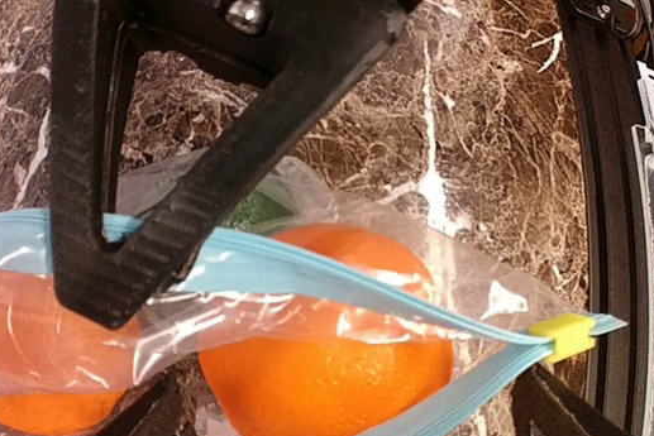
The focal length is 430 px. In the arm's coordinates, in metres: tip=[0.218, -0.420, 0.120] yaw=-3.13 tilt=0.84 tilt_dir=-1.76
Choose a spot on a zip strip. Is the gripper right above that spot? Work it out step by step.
Zip strip: at (333, 282)
Where the gripper would land: (352, 391)
Offset right in the image ~ -0.008 m
Offset up in the image ~ 0.025 m
Image right, in the arm's axes = (cos(yaw), sin(yaw)) = (cos(-3.13), sin(-3.13)) = (-1.000, -0.012)
Image up, in the arm's axes = (-sin(yaw), cos(yaw)) = (0.012, -1.000)
Move = offset right * image right + offset up * image up = -0.008 * (-1.000, -0.012) + 0.025 * (0.012, -1.000) = (0.008, -0.025) m
Goal = tip + move = (0.218, -0.420) + (0.008, -0.025) = (0.226, -0.445) m
Distance to move = sqrt(0.008**2 + (-0.025)**2) = 0.026 m
Lined up (within 0.02 m)? 0.026 >= 0.02, so no
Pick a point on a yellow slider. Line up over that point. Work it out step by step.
Yellow slider: at (566, 336)
Where the gripper would land: (352, 391)
Offset right in the image ~ 0.045 m
Offset up in the image ~ 0.009 m
Image right, in the arm's axes = (cos(yaw), sin(yaw)) = (cos(-3.13), sin(-3.13)) = (-1.000, -0.012)
Image up, in the arm's axes = (-sin(yaw), cos(yaw)) = (0.012, -1.000)
Move = offset right * image right + offset up * image up = 0.045 * (-1.000, -0.012) + 0.009 * (0.012, -1.000) = (-0.045, -0.010) m
Goal = tip + move = (0.218, -0.420) + (-0.045, -0.010) = (0.173, -0.430) m
Distance to move = sqrt((-0.045)**2 + (-0.010)**2) = 0.046 m
Lined up already (within 0.02 m)? 0.046 >= 0.02, so no
